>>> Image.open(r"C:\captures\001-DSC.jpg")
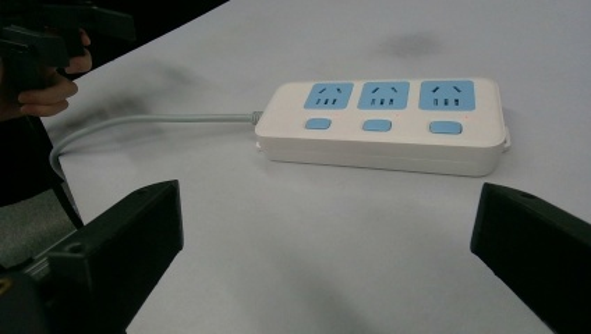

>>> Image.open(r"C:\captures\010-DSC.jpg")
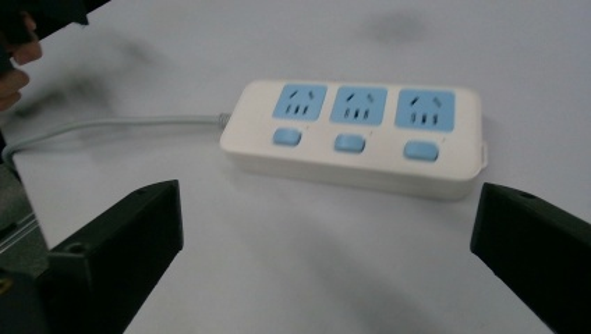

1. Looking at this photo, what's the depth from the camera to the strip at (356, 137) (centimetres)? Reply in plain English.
19.0 cm, roughly.
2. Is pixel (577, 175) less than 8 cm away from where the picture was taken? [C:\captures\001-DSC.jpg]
no
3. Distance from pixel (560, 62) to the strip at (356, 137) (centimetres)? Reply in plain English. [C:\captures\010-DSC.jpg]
17.1 cm
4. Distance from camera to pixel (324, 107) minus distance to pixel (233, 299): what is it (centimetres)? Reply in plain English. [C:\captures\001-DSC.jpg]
Pixel (324, 107) sits 5.4 cm further back.
